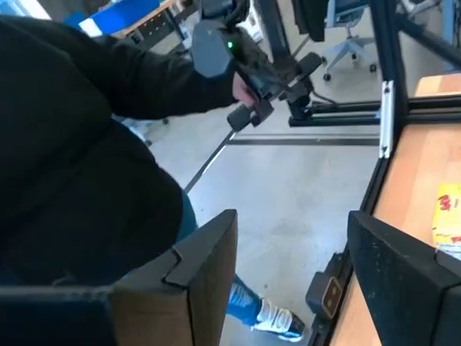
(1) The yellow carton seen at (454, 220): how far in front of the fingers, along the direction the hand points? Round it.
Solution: Approximately 0.20 meters.
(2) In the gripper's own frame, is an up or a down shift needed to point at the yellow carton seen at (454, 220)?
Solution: Down.
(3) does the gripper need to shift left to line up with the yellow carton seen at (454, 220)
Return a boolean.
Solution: False
